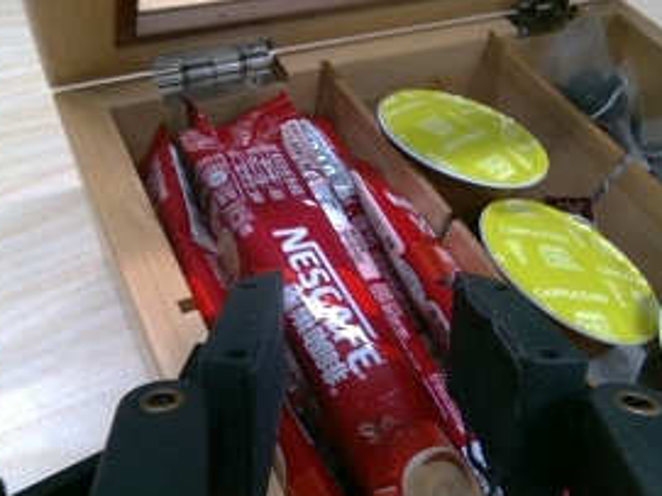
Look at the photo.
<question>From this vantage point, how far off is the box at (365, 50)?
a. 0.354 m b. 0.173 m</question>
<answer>b</answer>
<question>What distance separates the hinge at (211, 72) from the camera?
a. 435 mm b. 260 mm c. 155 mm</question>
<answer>c</answer>
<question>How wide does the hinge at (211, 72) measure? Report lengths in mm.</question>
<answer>13 mm</answer>
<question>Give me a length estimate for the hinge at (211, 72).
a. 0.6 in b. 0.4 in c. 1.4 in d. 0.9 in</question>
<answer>c</answer>
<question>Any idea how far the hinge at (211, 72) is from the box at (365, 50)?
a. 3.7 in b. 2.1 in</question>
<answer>b</answer>
